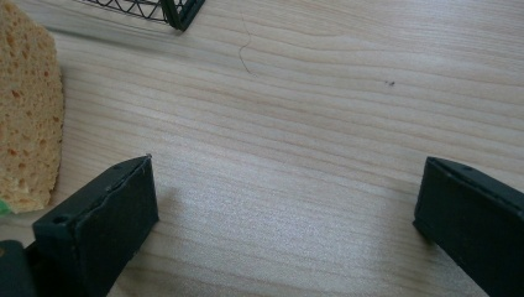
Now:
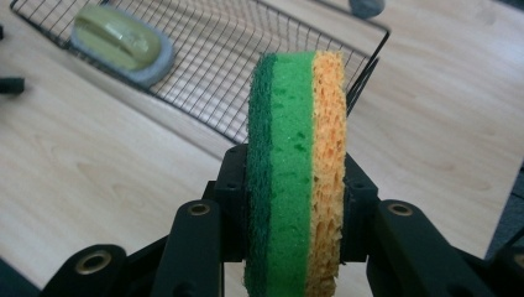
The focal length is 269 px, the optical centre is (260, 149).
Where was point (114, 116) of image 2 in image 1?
out of view
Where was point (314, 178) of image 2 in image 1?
moved
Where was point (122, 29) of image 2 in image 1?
out of view
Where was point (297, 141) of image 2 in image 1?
moved
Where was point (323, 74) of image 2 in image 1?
moved
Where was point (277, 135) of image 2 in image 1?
moved
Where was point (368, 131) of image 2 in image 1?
out of view
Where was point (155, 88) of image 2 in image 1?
out of view
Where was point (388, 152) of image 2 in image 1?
out of view
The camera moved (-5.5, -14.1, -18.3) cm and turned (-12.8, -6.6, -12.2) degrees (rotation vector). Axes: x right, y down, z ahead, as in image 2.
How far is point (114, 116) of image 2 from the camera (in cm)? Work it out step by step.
Same point in image 1: out of view, so can't triangulate
Estimated depth ≈ 33.6 cm
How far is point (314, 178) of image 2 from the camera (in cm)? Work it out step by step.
Same point in image 1: it moved, so can't triangulate
Estimated depth ≈ 7.0 cm
